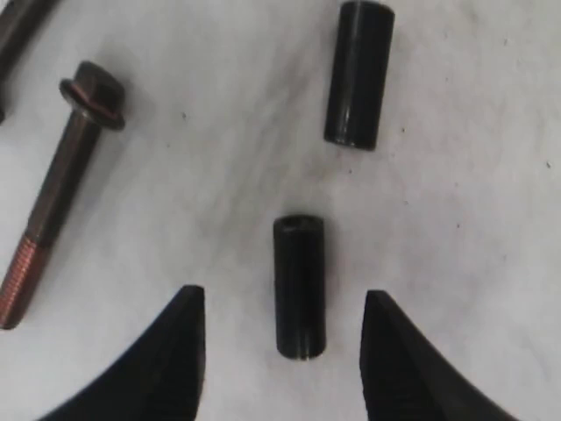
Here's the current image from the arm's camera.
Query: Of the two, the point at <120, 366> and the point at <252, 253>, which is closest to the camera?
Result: the point at <120, 366>
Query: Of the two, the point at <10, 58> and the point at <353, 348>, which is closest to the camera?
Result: the point at <10, 58>
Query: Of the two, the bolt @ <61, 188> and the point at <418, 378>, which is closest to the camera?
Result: the point at <418, 378>
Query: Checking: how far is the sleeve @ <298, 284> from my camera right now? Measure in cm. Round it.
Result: About 14 cm from the camera.
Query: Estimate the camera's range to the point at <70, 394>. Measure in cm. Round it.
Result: Depth: 15 cm.
